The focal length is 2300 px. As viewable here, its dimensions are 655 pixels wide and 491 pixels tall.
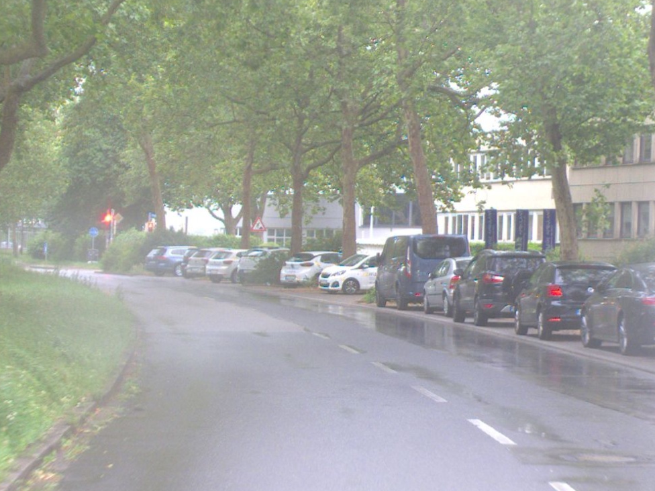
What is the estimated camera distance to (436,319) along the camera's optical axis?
59959 millimetres

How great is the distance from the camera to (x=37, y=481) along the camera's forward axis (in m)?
14.2

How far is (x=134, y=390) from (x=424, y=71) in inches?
1767

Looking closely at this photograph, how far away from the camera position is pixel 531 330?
4433cm

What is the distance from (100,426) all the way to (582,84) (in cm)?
3736

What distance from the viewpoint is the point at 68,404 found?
19339 mm

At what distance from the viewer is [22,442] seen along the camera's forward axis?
582 inches

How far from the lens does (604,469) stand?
53.5ft

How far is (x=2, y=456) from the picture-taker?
13.8 metres

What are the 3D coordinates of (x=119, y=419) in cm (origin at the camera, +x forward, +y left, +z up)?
(2008, 181, -151)

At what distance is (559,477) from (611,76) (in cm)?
4067

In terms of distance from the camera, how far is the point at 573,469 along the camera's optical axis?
16021 millimetres

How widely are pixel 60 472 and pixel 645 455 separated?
4.70 metres

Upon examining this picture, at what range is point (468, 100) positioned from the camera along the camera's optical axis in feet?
235

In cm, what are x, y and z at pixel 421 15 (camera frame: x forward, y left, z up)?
(6841, -278, 678)

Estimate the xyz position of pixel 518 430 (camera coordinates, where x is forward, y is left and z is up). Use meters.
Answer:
(19.45, -1.62, -1.56)
